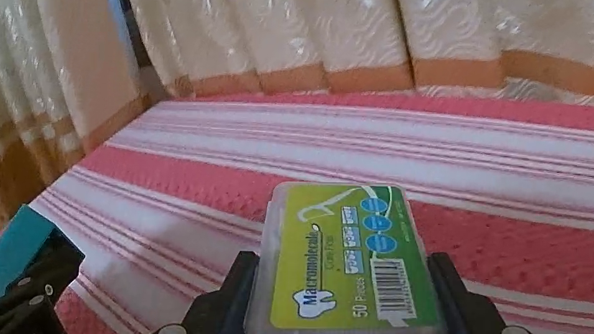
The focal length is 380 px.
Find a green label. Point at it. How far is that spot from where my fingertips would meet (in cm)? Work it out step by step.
Where the fingertips would meet: pixel (343, 266), depth ≈ 12.9 cm
Green label: pixel (351, 281), depth ≈ 10.0 cm
Ahead = object depth - fingertip depth = 10.0 - 12.9 = -2.9 cm
Right of the fingertips ≈ 0.2 cm
Down from the fingertips ≈ -0.4 cm
Straight-line distance = sqrt(ahead^2 + right^2 + down^2) = sqrt((-2.9)^2 + 0.2^2 + (-0.4)^2) = 2.9 cm
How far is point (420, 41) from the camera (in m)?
0.343
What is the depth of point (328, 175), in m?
0.291
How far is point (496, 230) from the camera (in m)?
0.211
